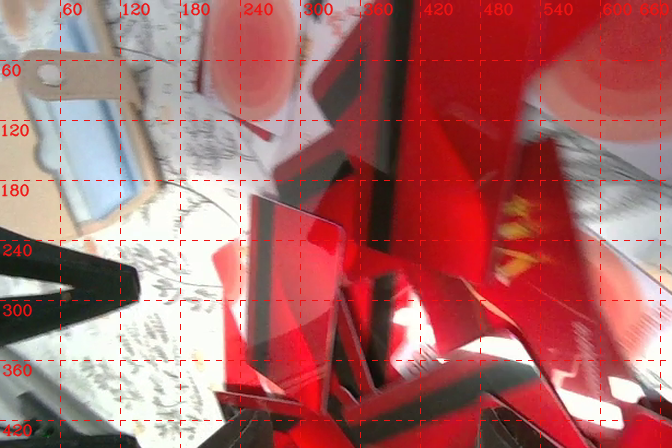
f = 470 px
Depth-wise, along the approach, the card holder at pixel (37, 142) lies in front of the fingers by 217 millimeters.
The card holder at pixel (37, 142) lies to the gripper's left.
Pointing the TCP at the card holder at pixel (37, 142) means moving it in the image up.
